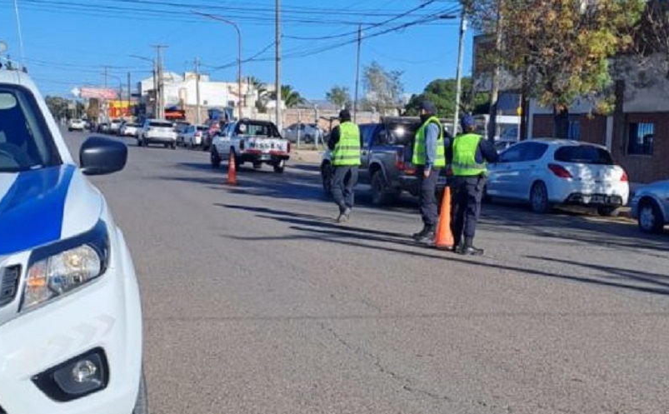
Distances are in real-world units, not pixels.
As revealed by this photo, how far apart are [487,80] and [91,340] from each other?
2228 cm

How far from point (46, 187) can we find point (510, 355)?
11.8 ft

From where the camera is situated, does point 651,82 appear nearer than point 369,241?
No

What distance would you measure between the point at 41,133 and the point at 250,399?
6.40ft

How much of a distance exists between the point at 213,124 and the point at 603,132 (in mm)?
35790

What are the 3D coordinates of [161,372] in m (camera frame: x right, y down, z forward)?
(-1.14, 1.09, 5.78)

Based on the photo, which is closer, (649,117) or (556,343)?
(556,343)

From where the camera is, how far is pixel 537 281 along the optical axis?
9.43 meters

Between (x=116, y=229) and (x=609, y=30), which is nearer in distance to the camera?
(x=116, y=229)

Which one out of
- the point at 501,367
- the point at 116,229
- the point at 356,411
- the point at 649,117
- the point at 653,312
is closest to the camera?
the point at 116,229

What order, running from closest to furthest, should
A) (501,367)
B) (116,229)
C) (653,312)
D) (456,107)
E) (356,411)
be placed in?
1. (116,229)
2. (356,411)
3. (501,367)
4. (653,312)
5. (456,107)

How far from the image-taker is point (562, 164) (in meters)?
17.8

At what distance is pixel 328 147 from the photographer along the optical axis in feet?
49.9

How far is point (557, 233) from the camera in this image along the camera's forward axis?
14478 millimetres

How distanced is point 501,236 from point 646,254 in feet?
7.91

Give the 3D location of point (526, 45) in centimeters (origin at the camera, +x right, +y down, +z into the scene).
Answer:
(430, -362, 1970)

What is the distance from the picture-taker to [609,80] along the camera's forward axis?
21.0 meters

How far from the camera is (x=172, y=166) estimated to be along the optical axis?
108ft

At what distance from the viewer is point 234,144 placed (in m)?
30.1

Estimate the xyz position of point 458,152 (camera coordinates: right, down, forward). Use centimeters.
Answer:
(159, -70, 1125)

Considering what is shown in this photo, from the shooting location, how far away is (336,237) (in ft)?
42.1

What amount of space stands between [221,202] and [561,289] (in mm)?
10595

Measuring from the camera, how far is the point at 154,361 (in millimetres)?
6039
